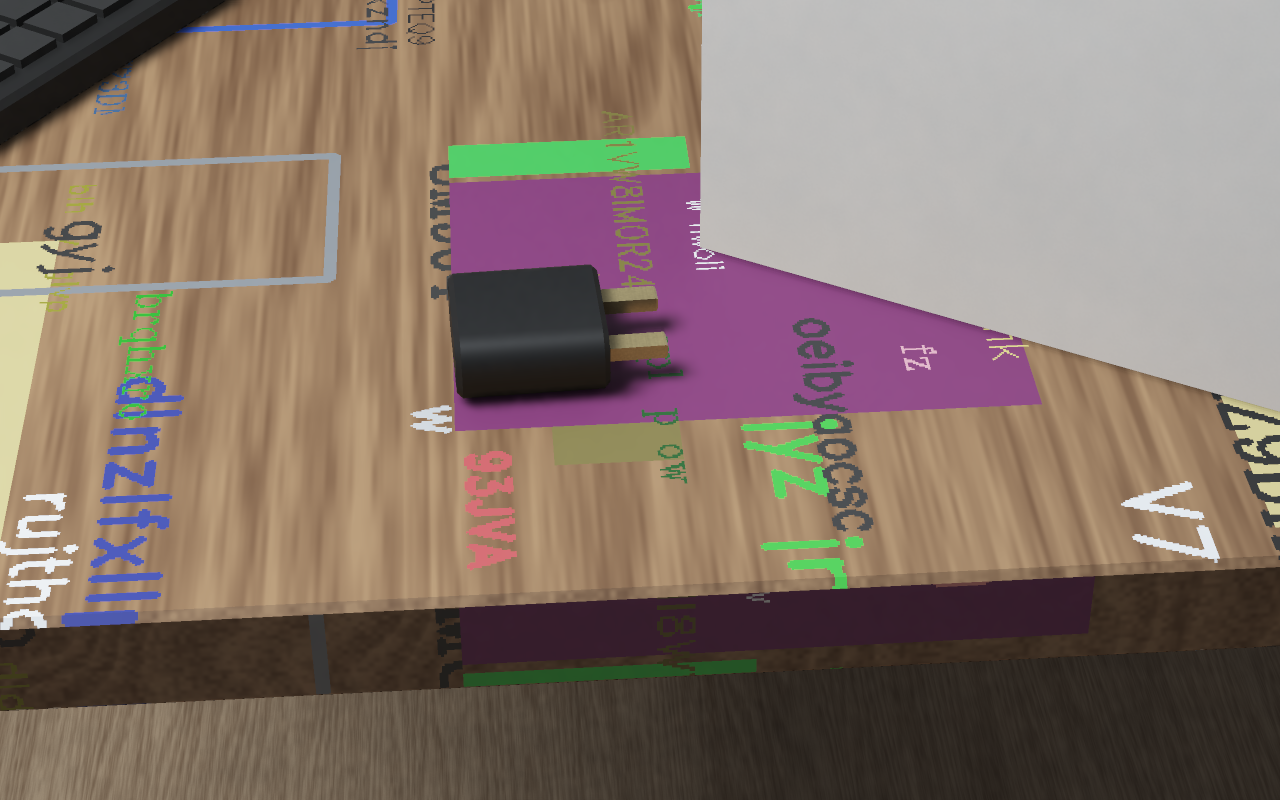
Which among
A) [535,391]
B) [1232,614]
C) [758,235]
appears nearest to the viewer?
[1232,614]

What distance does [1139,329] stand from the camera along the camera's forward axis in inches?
27.60

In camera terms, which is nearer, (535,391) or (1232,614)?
(1232,614)

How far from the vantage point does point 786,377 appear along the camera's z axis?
2.324 ft

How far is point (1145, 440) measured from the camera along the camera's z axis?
685 mm

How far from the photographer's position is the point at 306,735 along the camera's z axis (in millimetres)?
1661

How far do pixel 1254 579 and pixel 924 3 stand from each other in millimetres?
166

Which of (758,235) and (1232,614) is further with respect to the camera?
(758,235)

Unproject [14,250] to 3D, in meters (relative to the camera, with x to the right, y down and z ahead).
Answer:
(-0.178, -0.042, 0.761)

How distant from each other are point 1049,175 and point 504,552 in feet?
0.565

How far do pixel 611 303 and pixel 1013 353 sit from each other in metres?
0.108

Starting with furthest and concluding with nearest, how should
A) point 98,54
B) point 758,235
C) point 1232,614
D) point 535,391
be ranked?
point 98,54
point 758,235
point 535,391
point 1232,614

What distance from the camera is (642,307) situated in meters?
0.720

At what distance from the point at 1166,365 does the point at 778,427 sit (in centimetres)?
10.4

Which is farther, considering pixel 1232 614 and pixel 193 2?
pixel 193 2

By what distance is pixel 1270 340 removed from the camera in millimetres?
683

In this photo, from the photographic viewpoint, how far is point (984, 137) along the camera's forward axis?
27.27 inches

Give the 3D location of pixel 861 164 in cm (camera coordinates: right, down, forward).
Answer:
(5.9, -6.3, 71.6)

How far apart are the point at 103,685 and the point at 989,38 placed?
0.272 meters

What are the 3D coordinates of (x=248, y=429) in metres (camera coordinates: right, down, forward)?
(-0.101, 0.008, 0.691)

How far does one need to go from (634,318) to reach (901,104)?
9.4cm

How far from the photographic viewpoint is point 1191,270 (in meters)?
0.684

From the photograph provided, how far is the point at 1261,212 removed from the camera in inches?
26.17
